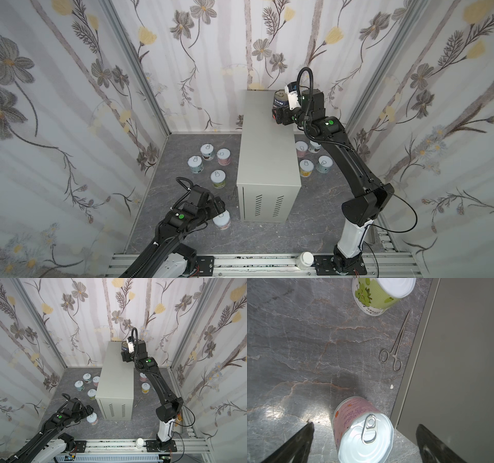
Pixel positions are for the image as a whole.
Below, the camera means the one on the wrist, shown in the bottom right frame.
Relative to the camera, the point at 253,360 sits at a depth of 115 millimeters.
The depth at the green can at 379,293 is 134 millimeters.
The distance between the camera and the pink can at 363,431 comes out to 121 millimeters.
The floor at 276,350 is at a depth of 125 millimeters.
